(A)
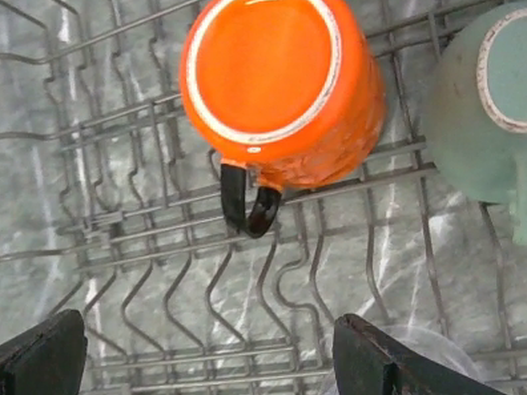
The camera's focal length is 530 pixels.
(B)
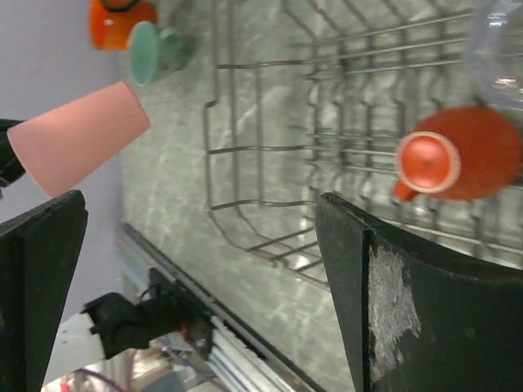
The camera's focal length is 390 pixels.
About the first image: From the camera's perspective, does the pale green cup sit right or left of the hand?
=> right
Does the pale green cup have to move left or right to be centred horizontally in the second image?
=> right
